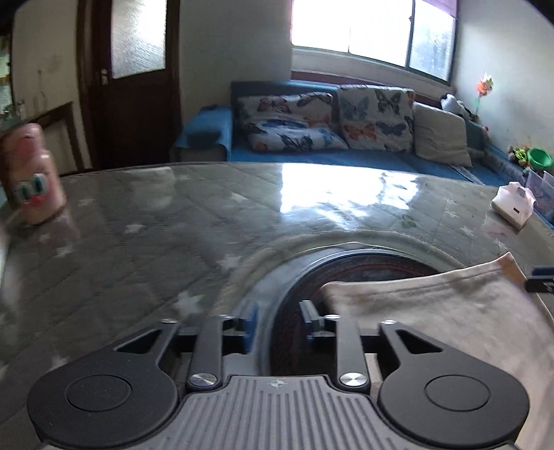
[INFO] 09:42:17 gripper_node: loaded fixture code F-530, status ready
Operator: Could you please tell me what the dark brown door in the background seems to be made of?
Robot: The door seems to be made of wood with a glass panel.
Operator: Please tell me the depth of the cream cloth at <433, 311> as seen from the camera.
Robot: 19.9 centimeters
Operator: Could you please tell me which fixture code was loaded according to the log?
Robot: The fixture code loaded was F-530.
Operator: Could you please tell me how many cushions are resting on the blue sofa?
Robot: Three cushions
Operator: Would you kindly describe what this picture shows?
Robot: A black two-fingered gripper is held over a shiny grey tabletop with a beige cloth on it, with a blue sofa and a bright window in the background.
